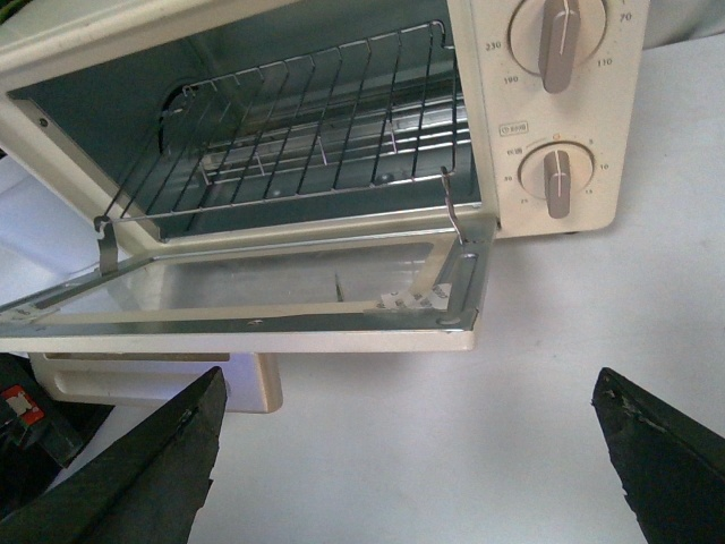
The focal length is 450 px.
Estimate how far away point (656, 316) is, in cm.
25.1
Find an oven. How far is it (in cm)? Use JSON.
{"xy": [475, 68], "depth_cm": 19.6}
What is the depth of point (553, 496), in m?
0.216
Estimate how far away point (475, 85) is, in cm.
20.2
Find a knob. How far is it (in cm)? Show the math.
Location: (555, 40)
Edge pixels: (511, 47), (597, 47)
Apparent size = 597 - 511 = 86 px
Real size ≈ 3.3 cm
Distance = focal length · real size / apparent size = 450 · 3.3 / 86 = 17.3 cm
